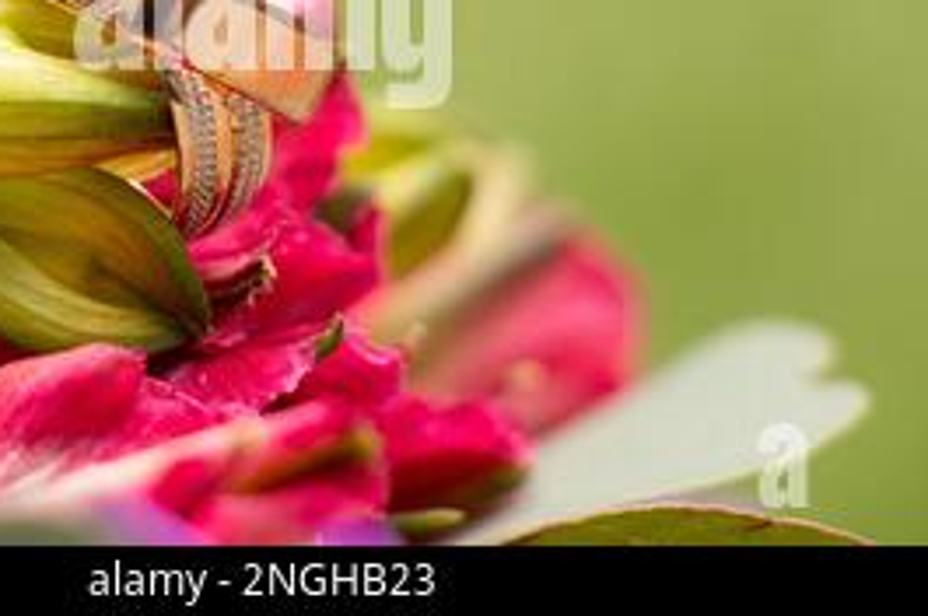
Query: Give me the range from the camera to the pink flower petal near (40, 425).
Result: roughly 0.204 m
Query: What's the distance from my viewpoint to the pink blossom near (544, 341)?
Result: roughly 0.295 m
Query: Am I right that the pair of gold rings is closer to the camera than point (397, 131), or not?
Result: yes
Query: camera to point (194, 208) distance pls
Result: roughly 0.216 m
